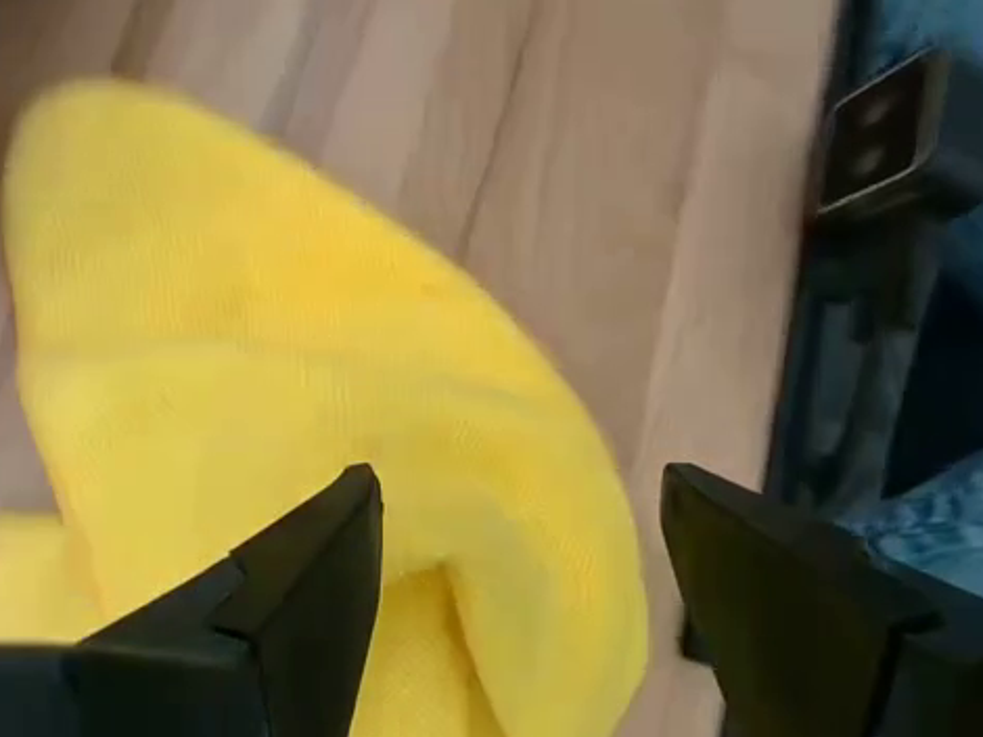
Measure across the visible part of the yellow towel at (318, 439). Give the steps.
Actual size ≈ 17.7 cm
Opposite edges: (19, 355), (631, 527)
Size in pixels = √((631 - 19)² + (527 - 355)²) = 636 px
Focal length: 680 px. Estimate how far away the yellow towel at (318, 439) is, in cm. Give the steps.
Distance from the camera = focal length · actual size / size in pixels = 680 · 17.7 / 636 = 18.9 cm
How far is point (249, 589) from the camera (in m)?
0.07
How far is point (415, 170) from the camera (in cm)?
22.8
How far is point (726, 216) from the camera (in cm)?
25.0
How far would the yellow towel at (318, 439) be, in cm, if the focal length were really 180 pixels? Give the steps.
Distance from the camera = focal length · actual size / size in pixels = 180 · 17.7 / 636 = 5.0 cm
